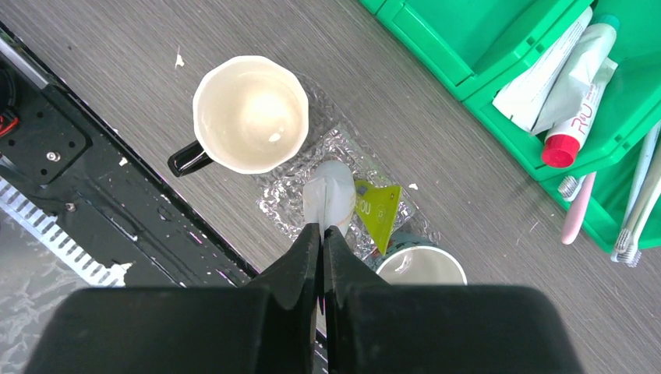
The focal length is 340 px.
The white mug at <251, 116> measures 8.1 cm across.
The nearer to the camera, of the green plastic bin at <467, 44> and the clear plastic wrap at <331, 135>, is the clear plastic wrap.
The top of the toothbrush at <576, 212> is 8.3 cm above the table.
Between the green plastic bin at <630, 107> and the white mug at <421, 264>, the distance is 24.5 cm.
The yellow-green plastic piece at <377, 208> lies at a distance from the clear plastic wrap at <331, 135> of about 7.4 cm.
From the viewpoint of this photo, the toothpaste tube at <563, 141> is 30.6 cm away.
